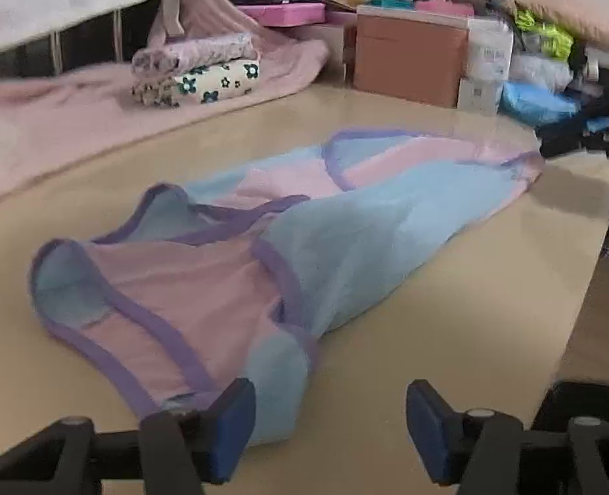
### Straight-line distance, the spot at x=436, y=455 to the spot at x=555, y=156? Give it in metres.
Around 0.422 m.

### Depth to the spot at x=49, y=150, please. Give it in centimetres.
Around 50.5 cm.

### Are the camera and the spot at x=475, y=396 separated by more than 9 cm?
Yep.

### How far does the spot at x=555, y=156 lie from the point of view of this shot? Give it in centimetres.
Around 43.4 cm.

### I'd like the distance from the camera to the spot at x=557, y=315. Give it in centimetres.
Around 28.1 cm.

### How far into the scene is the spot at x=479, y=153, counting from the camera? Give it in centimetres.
Around 53.3 cm.

